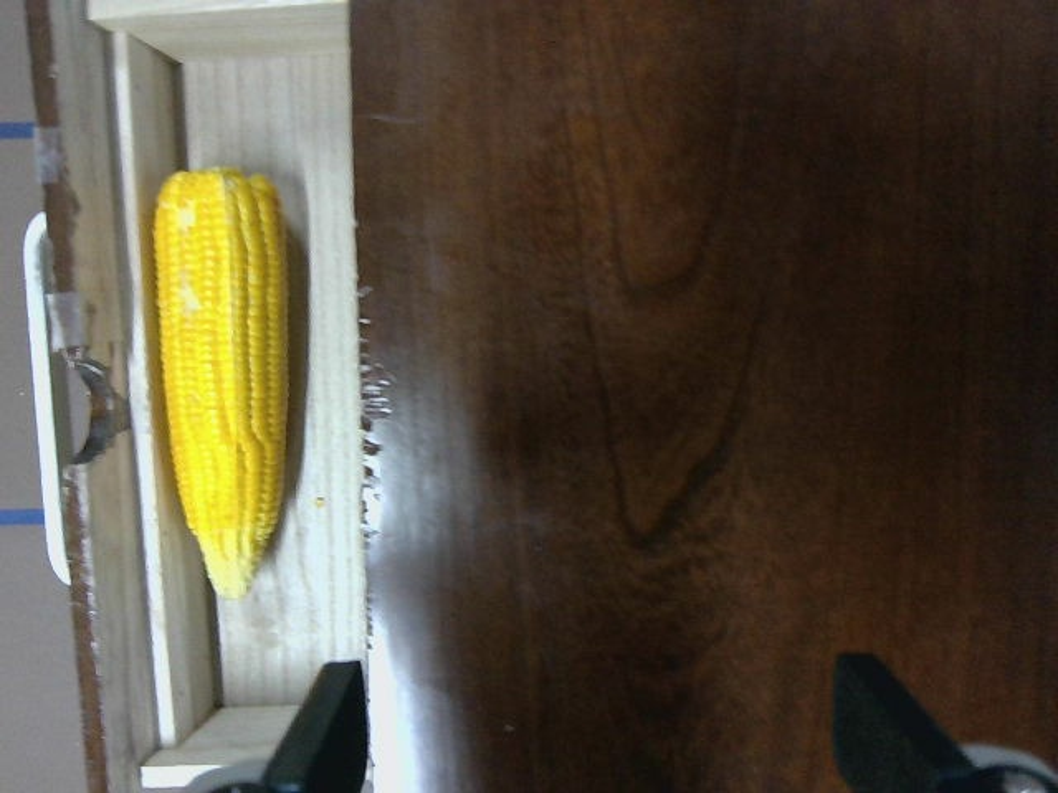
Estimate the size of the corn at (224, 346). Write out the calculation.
Real size ≈ 16.6 cm
Endpoints: (215, 169), (237, 596)
Size in pixels = √((237 - 215)² + (596 - 169)²) = 428 px
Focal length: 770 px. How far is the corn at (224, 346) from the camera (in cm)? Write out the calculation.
Depth = focal length × real size / size in pixels = 770 × 16.6 / 428 = 29.9 cm
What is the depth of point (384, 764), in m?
0.244
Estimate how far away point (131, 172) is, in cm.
28.8
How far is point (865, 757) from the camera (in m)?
0.125
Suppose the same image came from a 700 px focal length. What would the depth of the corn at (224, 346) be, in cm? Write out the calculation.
Depth = focal length × real size / size in pixels = 700 × 16.6 / 428 = 27.1 cm
